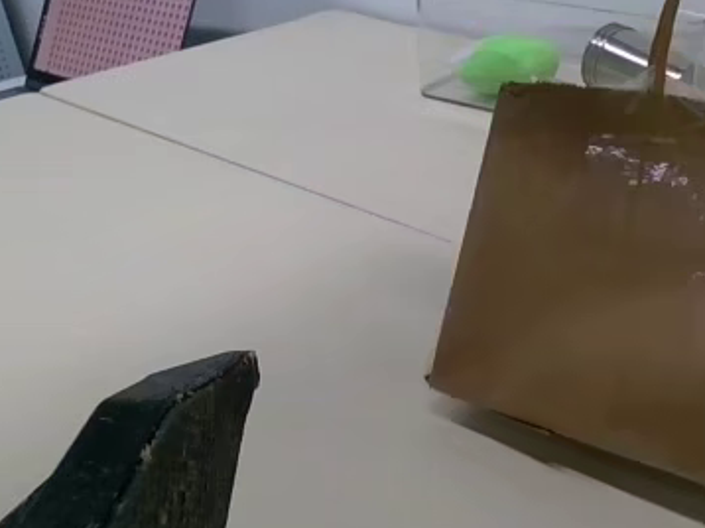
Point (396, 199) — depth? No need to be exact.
Roughly 49 cm from the viewpoint.

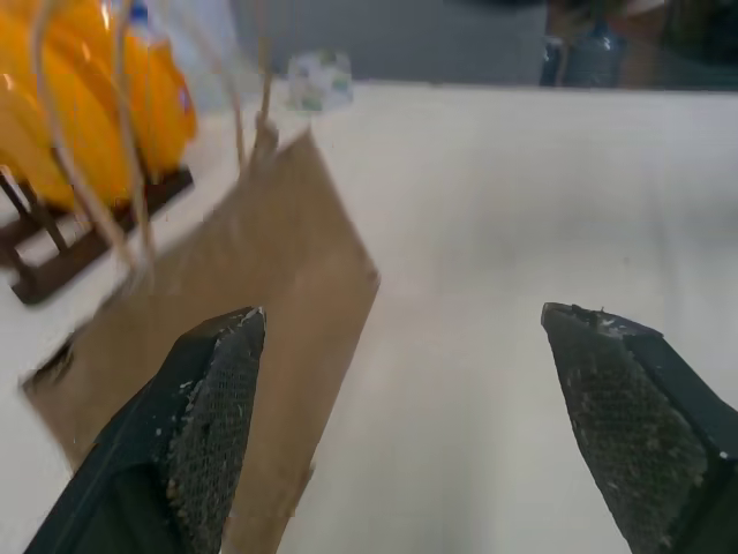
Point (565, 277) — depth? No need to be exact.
Roughly 33 cm from the viewpoint.

